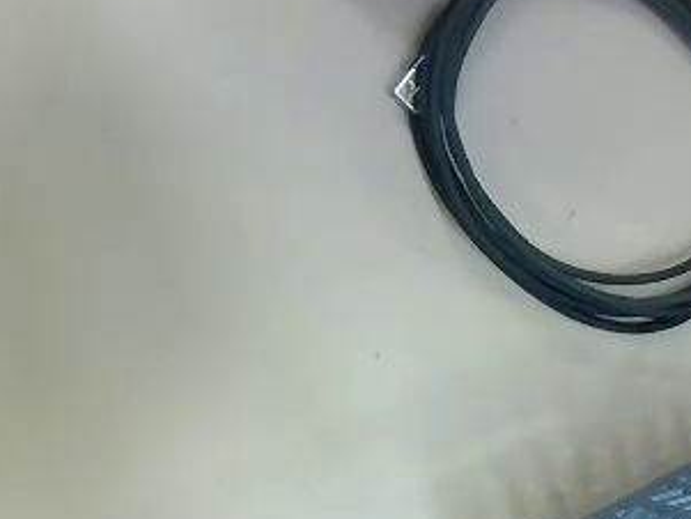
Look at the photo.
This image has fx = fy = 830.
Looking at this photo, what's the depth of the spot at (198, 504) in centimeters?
around 29.2cm
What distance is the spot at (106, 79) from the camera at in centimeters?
around 29.3cm
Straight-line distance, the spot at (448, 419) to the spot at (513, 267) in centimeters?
around 6.3cm
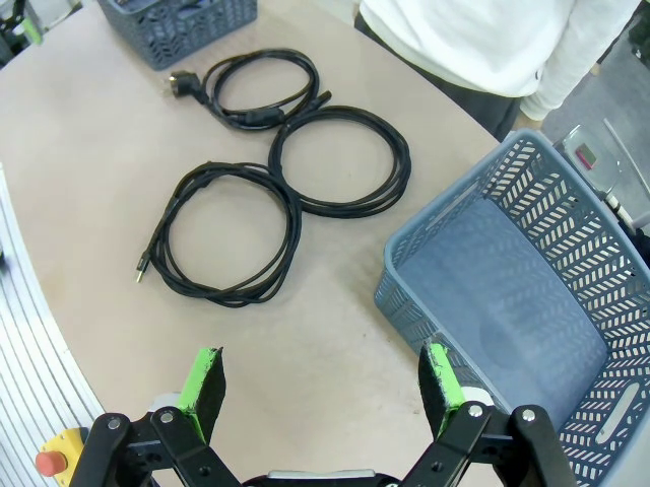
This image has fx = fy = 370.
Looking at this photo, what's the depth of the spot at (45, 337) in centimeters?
around 48.0cm
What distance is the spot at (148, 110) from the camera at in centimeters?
around 45.4cm
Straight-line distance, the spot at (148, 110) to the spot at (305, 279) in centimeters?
around 33.4cm
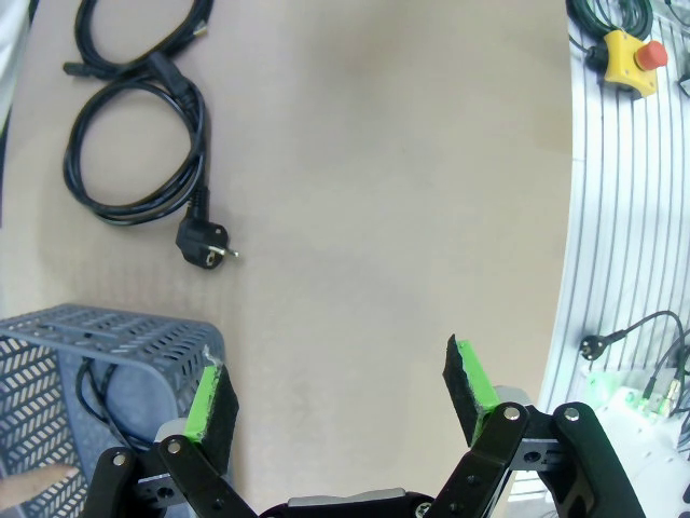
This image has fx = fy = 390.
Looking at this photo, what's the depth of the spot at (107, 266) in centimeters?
around 32.6cm
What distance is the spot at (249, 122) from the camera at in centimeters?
around 30.7cm
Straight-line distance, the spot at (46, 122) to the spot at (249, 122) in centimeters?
around 23.7cm
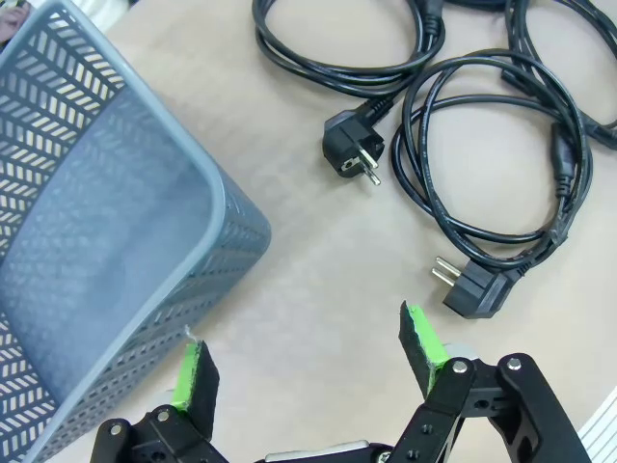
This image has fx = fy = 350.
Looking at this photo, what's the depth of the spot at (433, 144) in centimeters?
around 23.5cm
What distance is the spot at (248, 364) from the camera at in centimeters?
around 23.9cm
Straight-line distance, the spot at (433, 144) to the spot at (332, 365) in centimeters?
around 17.2cm
